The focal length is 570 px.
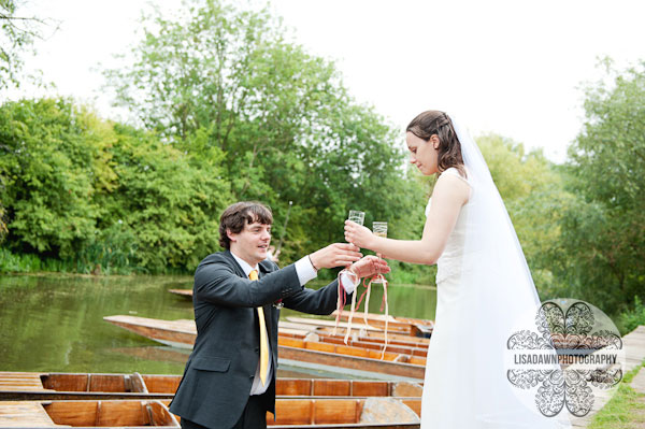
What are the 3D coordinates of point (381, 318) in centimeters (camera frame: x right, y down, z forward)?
(135, 241, 1312)

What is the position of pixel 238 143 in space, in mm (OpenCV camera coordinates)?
(-4099, -3446, 27578)

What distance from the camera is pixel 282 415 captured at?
4.54 meters

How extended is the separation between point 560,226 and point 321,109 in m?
14.8

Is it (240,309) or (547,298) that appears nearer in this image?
(240,309)

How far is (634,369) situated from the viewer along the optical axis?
5.86 m

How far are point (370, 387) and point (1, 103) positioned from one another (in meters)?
10.4

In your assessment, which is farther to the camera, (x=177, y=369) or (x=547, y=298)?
(x=547, y=298)

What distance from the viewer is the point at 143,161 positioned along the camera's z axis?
21.4 meters

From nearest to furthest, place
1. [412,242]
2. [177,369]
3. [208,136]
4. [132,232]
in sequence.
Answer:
1. [412,242]
2. [177,369]
3. [132,232]
4. [208,136]

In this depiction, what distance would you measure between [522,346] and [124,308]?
1116 centimetres

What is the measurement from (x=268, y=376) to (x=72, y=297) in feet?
38.5

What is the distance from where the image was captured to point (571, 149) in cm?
1464

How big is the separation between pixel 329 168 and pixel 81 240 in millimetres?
12917

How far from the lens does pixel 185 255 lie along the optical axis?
73.5 feet

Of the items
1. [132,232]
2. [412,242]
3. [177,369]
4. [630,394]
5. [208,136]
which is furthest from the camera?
[208,136]

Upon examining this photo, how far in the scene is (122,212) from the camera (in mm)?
20688

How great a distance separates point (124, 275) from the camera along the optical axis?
1903 cm

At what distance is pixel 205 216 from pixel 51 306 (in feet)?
38.4

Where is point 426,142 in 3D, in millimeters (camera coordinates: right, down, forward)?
(414, -288, 2268)

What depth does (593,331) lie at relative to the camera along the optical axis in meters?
9.97

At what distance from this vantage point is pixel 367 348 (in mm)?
8375
